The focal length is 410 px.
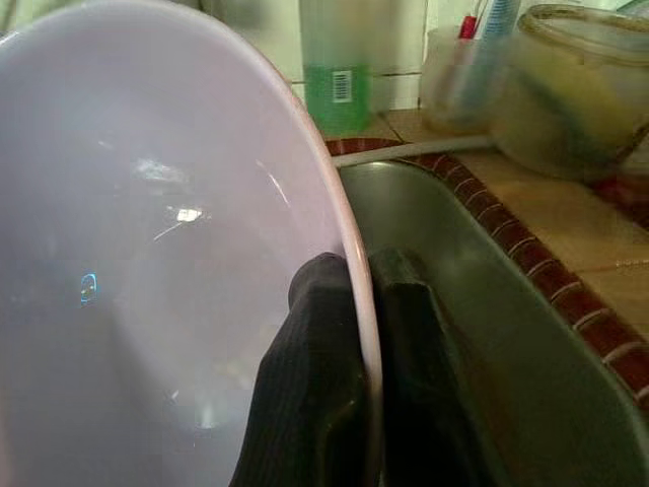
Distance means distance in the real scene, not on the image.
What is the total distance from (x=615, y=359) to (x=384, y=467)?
18.0 cm

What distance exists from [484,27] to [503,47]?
22mm

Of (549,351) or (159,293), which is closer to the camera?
(159,293)

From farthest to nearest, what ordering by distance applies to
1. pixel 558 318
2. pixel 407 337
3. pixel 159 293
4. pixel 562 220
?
1. pixel 562 220
2. pixel 558 318
3. pixel 159 293
4. pixel 407 337

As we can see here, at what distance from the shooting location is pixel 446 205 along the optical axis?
32.3 centimetres

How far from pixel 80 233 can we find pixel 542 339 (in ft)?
0.750

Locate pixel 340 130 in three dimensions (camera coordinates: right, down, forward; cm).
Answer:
(1.4, -10.2, 38.1)

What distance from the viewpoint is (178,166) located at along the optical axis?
0.405 feet

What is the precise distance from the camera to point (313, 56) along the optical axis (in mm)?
352

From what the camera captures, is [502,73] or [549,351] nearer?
[549,351]

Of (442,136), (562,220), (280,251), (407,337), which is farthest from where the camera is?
(442,136)

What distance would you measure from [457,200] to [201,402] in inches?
9.67

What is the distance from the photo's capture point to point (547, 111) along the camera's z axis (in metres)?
0.295

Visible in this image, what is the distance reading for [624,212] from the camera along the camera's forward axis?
0.274 metres

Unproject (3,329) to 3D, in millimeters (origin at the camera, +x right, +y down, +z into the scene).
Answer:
(-103, 29, 131)

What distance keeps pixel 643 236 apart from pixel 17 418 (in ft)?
1.053

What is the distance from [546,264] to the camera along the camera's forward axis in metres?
0.239

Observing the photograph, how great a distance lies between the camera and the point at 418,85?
1.398 feet

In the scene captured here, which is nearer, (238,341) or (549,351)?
(238,341)

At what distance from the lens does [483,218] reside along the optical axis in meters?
0.287

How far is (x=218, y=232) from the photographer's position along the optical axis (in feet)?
0.412

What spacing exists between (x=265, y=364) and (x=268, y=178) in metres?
0.056

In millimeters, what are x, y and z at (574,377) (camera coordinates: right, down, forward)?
(126, 69, 206)
